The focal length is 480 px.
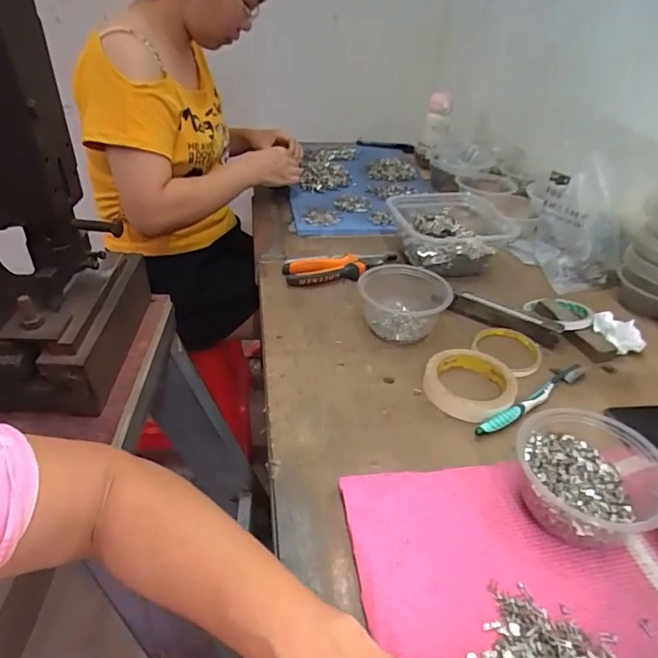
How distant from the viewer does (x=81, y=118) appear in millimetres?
754

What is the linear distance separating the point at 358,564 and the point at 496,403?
8.91 inches

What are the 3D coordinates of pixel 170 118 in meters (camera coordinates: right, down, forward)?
(-0.260, -0.345, 0.790)

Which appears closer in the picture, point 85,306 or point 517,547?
point 517,547

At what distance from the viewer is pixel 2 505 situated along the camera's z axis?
251mm

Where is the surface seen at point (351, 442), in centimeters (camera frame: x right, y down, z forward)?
(2.2, 11.2, 47.3)

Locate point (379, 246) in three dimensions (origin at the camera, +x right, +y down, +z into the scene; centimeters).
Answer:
(8.4, -13.6, 79.4)

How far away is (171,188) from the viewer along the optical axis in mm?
785

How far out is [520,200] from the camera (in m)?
0.880

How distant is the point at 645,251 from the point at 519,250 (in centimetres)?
21.2

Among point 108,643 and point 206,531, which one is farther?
point 108,643

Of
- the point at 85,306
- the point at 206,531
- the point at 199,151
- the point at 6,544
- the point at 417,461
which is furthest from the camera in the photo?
the point at 199,151

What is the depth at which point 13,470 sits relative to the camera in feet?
0.864

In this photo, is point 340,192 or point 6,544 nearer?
point 6,544

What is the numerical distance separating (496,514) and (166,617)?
507mm

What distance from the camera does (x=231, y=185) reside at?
2.893 feet

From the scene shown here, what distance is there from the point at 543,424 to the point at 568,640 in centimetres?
16.5

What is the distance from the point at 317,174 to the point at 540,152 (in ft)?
1.546

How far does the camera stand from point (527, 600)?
0.350 meters

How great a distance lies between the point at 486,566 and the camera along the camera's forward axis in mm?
371

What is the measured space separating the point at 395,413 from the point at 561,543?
0.619 feet

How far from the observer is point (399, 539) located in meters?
0.385

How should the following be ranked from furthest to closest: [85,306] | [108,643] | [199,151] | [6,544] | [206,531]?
1. [108,643]
2. [199,151]
3. [85,306]
4. [206,531]
5. [6,544]
